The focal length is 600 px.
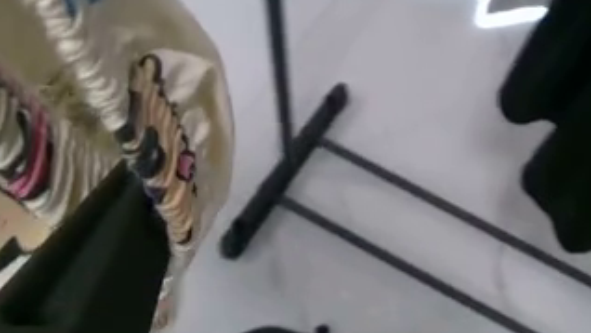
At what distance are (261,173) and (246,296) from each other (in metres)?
0.228

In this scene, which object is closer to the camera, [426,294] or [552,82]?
[552,82]

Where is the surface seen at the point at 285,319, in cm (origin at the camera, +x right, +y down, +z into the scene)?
(-1.3, 26.1, 104.9)

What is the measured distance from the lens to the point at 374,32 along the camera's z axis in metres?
1.251

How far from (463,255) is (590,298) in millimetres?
236

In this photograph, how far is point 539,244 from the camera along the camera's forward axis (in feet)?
3.456

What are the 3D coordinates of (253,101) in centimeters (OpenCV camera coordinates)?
(-7.7, -13.0, 120.9)

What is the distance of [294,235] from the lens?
1.104 meters

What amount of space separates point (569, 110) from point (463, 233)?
0.494m

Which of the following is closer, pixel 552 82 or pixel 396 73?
pixel 552 82

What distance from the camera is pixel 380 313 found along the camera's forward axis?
1.034 meters

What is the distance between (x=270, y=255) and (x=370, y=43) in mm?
485

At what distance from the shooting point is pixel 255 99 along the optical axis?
1210 millimetres

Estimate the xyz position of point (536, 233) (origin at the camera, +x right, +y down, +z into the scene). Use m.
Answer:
(0.446, 0.123, 1.062)

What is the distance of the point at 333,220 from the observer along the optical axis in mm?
1113

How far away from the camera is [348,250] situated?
108.6 centimetres

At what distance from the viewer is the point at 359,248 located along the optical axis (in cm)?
108.4

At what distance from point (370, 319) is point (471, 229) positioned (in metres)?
0.246

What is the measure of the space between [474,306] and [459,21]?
1.949ft

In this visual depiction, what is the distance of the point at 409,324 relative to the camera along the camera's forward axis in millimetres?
1021

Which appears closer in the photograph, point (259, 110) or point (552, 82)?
point (552, 82)
